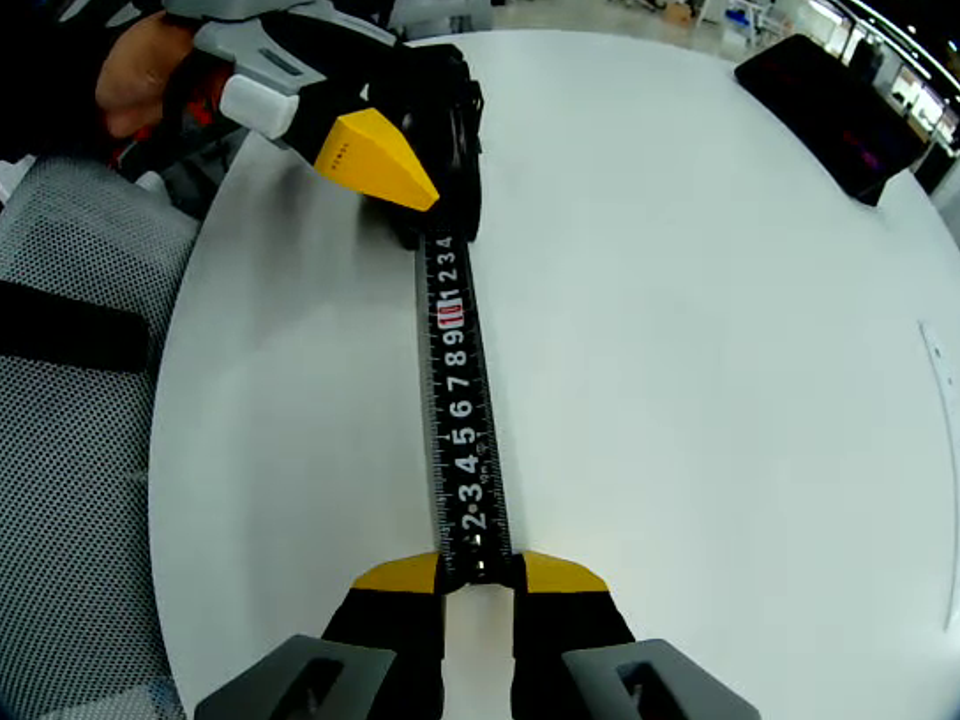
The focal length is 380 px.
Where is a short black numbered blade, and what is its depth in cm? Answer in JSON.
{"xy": [473, 544], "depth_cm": 10.8}
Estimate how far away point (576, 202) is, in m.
0.176
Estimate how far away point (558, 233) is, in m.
0.170
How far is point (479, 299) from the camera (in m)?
0.159
